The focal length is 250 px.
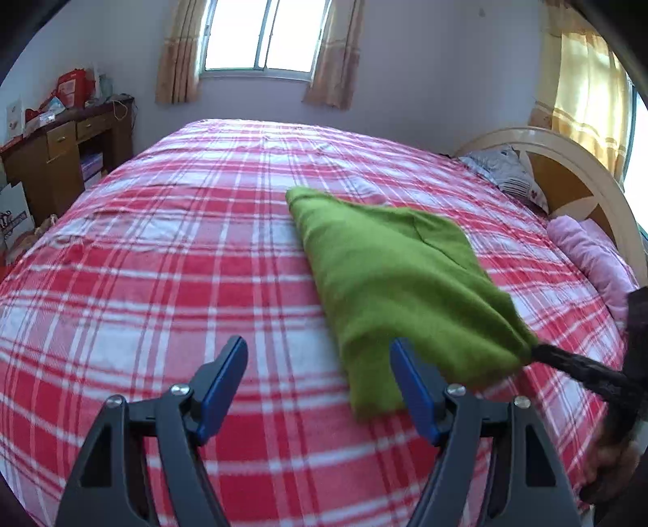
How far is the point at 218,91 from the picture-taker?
146.5 cm

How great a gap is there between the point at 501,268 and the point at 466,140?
187.2cm

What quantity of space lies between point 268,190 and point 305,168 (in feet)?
0.557

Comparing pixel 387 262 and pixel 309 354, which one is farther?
pixel 387 262

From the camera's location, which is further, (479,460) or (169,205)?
(169,205)

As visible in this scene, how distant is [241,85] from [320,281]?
2.070m

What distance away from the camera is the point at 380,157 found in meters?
0.790

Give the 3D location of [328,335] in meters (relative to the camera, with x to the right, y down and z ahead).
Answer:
(0.010, 0.047, 0.191)

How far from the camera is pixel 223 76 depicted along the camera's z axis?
55.16 inches

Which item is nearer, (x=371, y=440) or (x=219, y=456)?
(x=219, y=456)

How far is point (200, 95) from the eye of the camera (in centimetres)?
144.1

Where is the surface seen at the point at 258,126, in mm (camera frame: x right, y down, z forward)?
(-256, -660, 934)

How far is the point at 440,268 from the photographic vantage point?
0.225 meters

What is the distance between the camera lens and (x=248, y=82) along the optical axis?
148.0cm

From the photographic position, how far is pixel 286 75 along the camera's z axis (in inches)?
60.30

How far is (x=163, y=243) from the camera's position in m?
0.237

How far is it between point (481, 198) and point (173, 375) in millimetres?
951

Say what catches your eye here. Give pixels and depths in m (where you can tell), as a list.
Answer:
- pink roll (591,255)
- window (263,36)
- red plaid bed (161,264): 0.212 m
- headboard (567,161)
- wooden desk (60,158)
- small green knitted garment (399,279): 0.193 m
